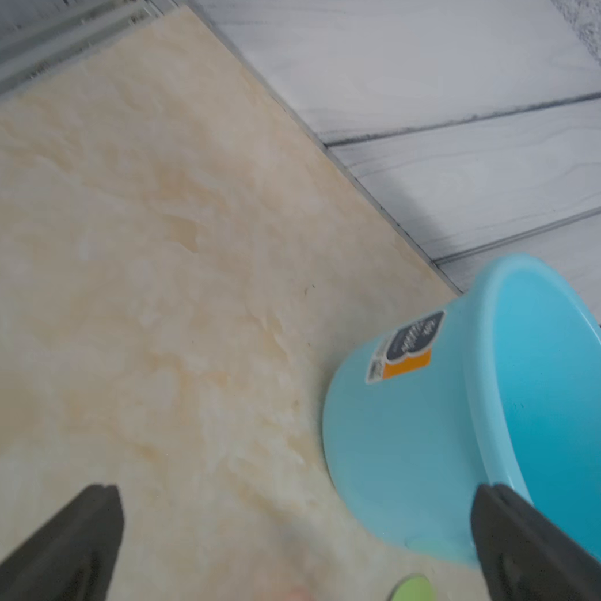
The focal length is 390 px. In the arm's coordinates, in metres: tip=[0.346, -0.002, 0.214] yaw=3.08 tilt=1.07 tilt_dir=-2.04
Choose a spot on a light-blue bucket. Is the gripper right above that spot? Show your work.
Light-blue bucket: at (485, 395)
Where the gripper would land: (98, 486)
Offset right in the picture ≈ 0.145 m
Offset up in the picture ≈ 0.040 m
Picture right, in the arm's axes = (cos(yaw), sin(yaw)) = (cos(3.08), sin(3.08)) = (-0.998, 0.062)
Picture up, in the arm's axes = (-sin(yaw), cos(yaw)) = (-0.062, -0.998)
Move = offset right × picture right + offset up × picture up = 0.145 × (-0.998, 0.062) + 0.040 × (-0.062, -0.998) = (-0.147, -0.031) m
Goal = tip + move = (0.346, -0.002) + (-0.147, -0.031) = (0.199, -0.033) m
Distance to move = √((-0.147)² + (-0.031)²) = 0.150 m
Lined up (within 0.02 m)? 0.150 ≥ 0.02, so no
